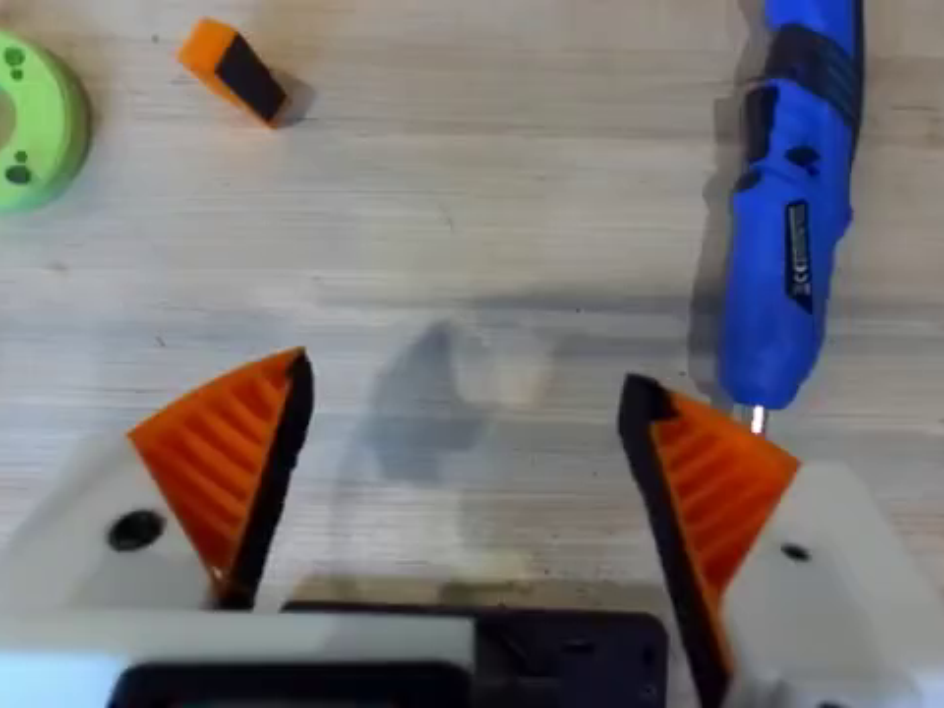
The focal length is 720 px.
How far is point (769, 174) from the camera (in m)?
0.329
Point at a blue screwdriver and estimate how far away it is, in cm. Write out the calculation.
Position in the image: (801, 101)
Endpoints: (733, 209), (850, 221)
Apparent size = sqrt((850 - 733)^2 + (221 - 209)^2) = 118 px
Physical size: about 5.2 cm
Distance = focal length * physical size / apparent size = 720 * 5.2 / 118 = 31.7 cm
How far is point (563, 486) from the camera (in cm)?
37.0
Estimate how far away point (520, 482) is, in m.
0.370
